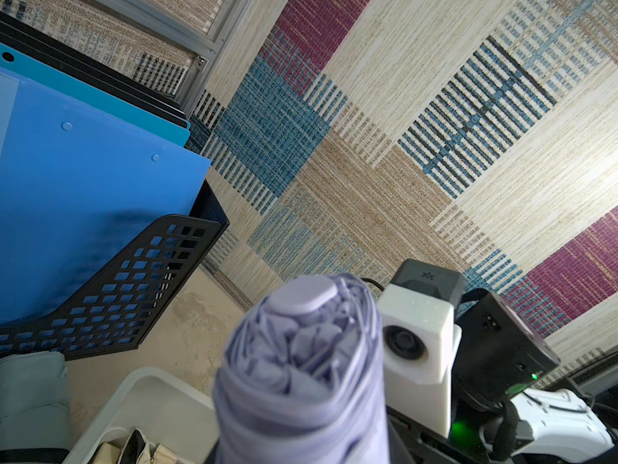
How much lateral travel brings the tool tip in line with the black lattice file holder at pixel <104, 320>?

27.2 centimeters to the left

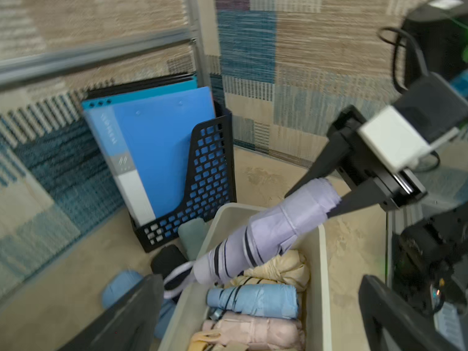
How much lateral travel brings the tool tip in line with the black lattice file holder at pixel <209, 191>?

13.4 centimeters to the left

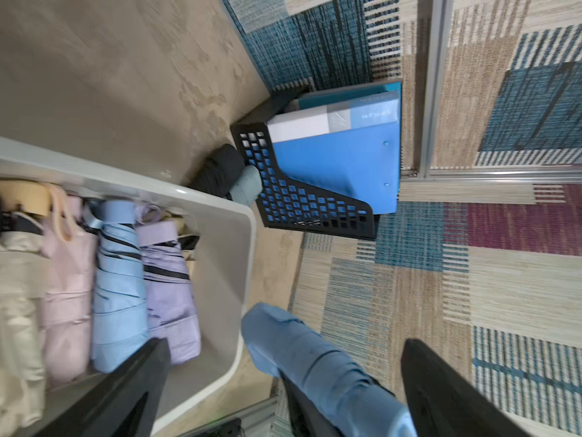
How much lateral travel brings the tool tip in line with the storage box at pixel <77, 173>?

14.3 centimeters to the left

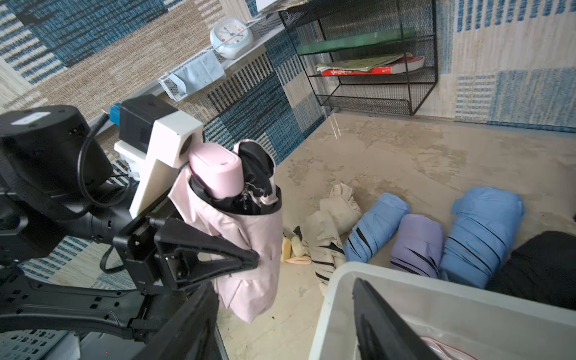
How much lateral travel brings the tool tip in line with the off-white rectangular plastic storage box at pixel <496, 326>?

21.9 centimeters to the right

